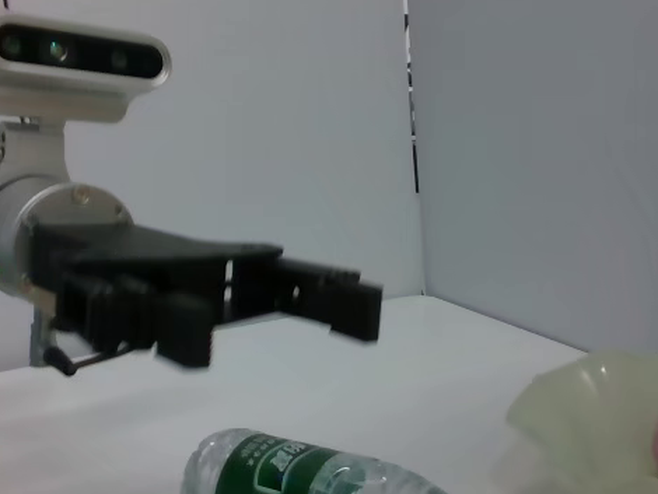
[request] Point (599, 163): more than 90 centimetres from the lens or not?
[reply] no
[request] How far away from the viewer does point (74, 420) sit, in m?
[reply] 0.647
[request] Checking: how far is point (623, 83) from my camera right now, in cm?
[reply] 63.2
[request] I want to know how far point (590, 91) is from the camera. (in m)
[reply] 0.666
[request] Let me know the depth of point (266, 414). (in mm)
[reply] 631
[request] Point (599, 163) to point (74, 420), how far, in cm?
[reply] 45.1
